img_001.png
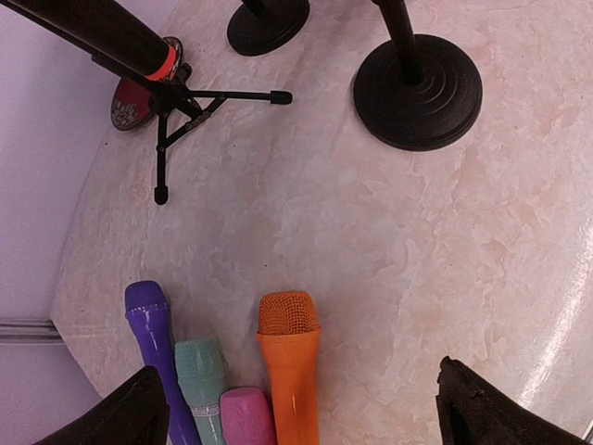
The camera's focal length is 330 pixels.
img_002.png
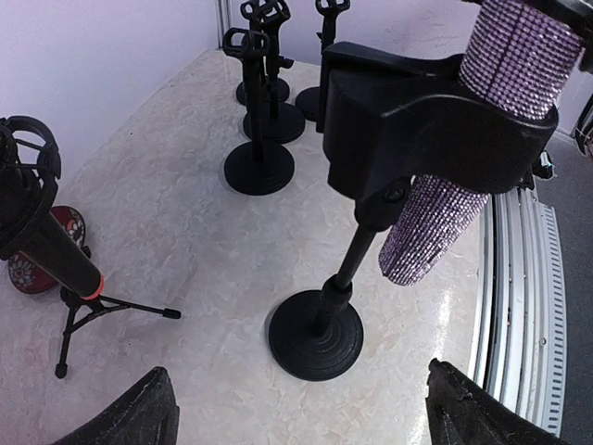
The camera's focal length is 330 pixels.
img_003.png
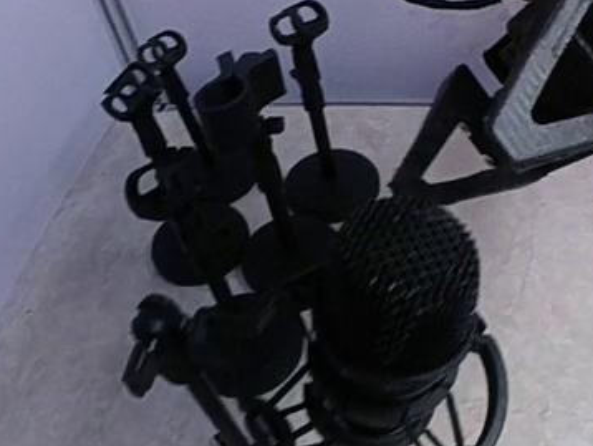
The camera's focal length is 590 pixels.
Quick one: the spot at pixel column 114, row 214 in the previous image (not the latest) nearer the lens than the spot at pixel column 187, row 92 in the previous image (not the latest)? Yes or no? Yes
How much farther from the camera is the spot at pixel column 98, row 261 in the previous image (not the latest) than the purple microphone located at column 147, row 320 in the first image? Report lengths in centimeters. 12.3
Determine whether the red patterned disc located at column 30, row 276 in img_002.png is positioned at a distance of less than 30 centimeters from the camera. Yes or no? No
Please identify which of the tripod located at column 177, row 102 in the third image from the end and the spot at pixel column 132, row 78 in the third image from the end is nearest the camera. spot at pixel column 132, row 78 in the third image from the end
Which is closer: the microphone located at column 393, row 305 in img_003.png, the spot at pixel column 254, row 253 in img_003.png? microphone located at column 393, row 305 in img_003.png
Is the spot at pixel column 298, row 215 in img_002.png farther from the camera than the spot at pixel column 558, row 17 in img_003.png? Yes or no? Yes
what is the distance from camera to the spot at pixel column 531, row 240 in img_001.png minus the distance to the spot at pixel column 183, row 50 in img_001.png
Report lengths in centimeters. -21.9
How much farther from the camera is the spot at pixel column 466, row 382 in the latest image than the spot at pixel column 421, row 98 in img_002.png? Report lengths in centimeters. 40.2
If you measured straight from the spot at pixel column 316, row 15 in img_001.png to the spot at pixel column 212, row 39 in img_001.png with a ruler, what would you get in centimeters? 15.5
